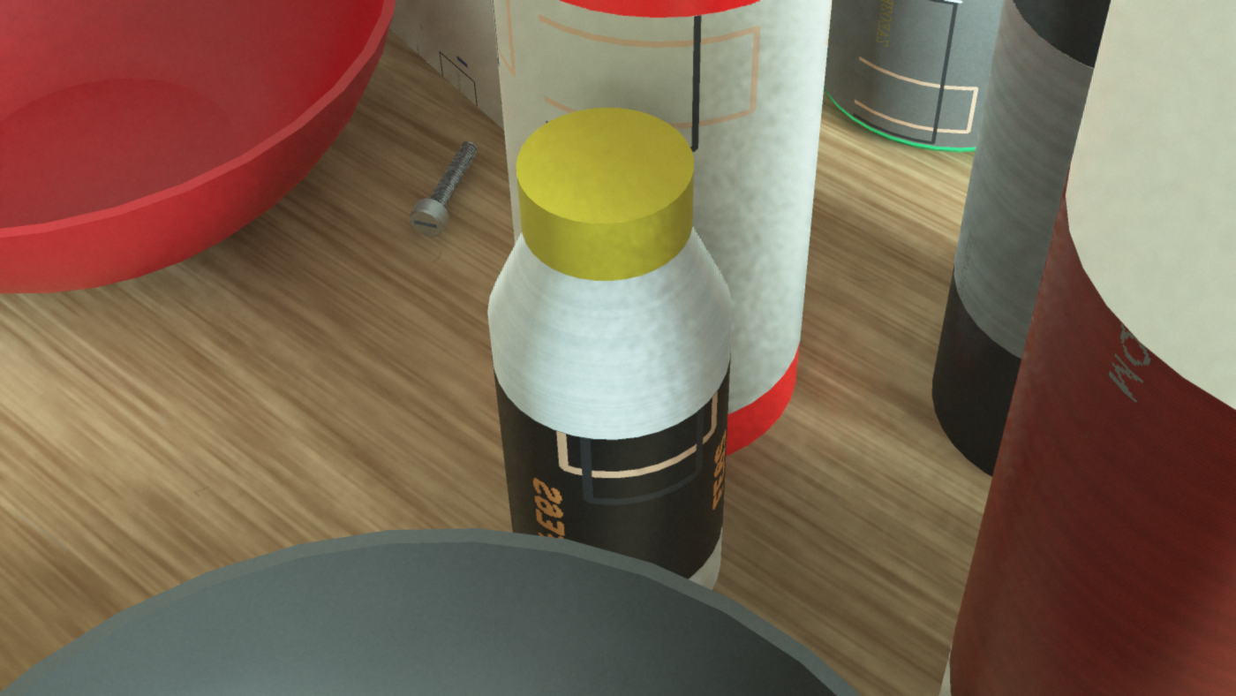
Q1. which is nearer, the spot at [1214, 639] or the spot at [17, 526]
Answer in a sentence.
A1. In the comparison between the spot at [1214, 639] and the spot at [17, 526], the closer to the camera is the spot at [1214, 639].

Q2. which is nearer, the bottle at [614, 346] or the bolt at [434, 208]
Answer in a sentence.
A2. In the comparison between the bottle at [614, 346] and the bolt at [434, 208], the closer to the camera is the bottle.

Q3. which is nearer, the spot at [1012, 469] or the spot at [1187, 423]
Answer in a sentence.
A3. In the comparison between the spot at [1012, 469] and the spot at [1187, 423], the closer to the camera is the spot at [1187, 423].

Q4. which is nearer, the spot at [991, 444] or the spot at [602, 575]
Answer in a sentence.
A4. In the comparison between the spot at [991, 444] and the spot at [602, 575], the closer to the camera is the spot at [602, 575].

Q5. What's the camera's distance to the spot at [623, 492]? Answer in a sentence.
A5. The camera is separated from the spot at [623, 492] by 294 millimeters.

